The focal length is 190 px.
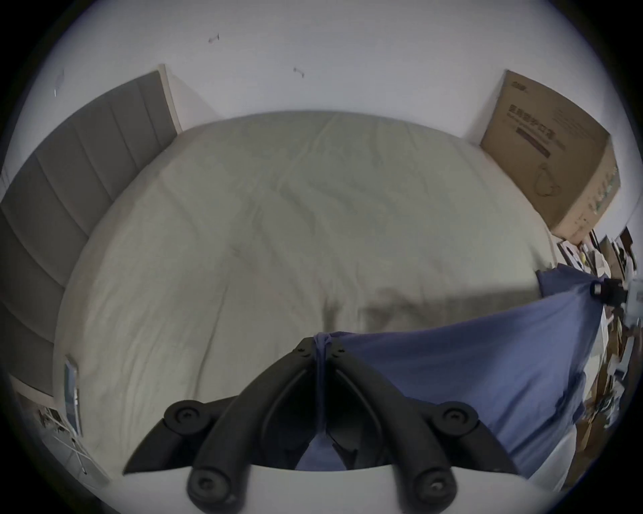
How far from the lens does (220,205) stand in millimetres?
282

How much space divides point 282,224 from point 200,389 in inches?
9.09

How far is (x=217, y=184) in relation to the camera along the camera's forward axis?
0.32 m

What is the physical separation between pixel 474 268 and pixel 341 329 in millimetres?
224

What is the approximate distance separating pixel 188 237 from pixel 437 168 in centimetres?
54.9

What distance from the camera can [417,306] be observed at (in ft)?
0.66

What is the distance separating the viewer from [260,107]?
61.2 centimetres

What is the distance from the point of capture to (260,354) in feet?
0.55

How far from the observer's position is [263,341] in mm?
175

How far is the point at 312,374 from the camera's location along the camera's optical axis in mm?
81

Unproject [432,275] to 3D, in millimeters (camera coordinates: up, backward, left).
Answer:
(-24, -222, -146)

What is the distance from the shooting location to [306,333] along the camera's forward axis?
18.2 cm

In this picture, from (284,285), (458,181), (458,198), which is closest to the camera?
(284,285)

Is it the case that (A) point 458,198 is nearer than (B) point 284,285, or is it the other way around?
(B) point 284,285

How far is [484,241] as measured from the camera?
262 millimetres

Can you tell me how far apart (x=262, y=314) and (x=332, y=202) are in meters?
0.19

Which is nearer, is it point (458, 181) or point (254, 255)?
point (254, 255)

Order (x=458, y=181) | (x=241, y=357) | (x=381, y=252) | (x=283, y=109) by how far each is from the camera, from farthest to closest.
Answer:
(x=283, y=109) > (x=458, y=181) > (x=381, y=252) > (x=241, y=357)

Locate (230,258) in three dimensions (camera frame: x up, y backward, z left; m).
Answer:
(-0.001, -0.227, 0.117)

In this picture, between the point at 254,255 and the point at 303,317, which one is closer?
the point at 303,317

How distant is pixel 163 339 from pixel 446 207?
48.7cm

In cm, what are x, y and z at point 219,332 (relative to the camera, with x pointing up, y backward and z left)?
(-8.0, -17.7, 11.0)

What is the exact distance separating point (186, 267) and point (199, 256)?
25 millimetres
